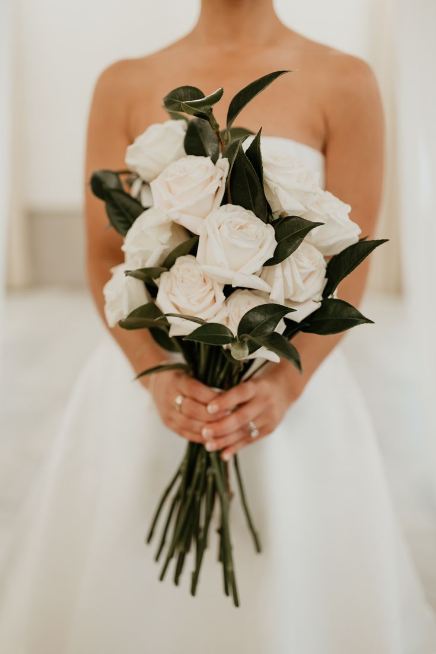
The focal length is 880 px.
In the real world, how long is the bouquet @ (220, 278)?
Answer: 517 mm
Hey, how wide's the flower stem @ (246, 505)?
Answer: 5 mm
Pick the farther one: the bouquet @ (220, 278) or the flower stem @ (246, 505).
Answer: the flower stem
